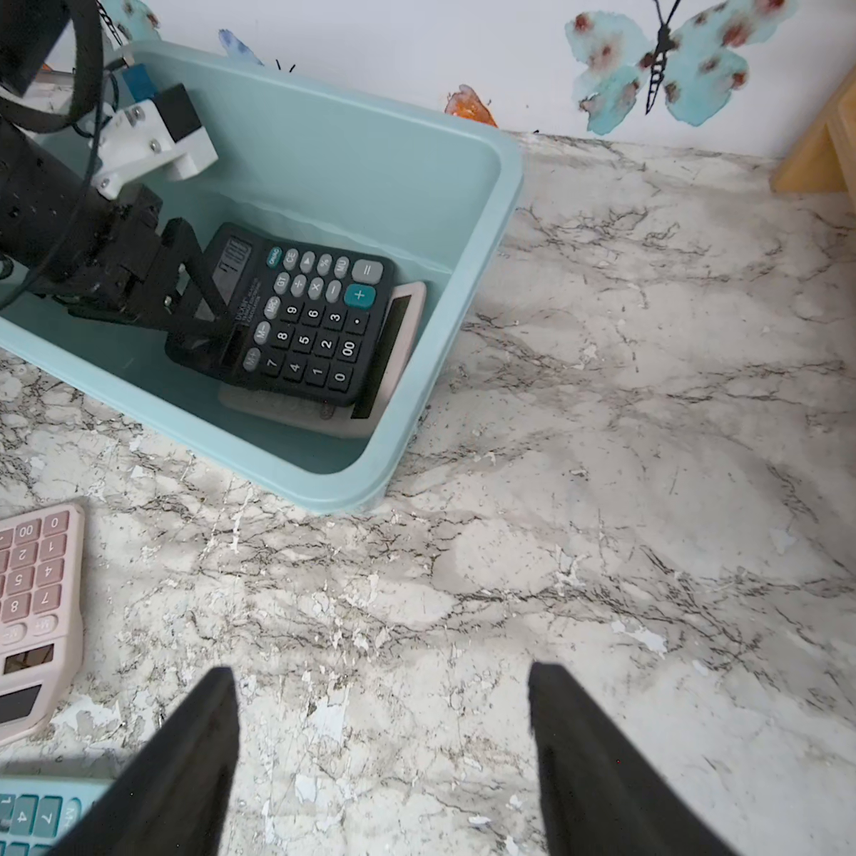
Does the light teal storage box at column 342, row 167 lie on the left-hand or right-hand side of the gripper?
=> left
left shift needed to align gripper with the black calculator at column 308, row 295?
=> Yes
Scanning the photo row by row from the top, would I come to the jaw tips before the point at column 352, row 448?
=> No
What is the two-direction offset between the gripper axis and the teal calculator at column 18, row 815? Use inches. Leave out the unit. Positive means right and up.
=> [-8.0, -8.7]
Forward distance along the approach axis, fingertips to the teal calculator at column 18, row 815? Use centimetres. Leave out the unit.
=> 8.8
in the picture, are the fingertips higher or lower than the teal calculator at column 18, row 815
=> Higher
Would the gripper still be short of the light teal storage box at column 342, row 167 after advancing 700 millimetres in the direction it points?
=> No
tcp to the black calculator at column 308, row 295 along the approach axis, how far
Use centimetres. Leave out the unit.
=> 28.3
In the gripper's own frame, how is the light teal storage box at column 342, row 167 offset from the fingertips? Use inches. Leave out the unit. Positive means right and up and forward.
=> [-0.9, 3.5, 11.6]
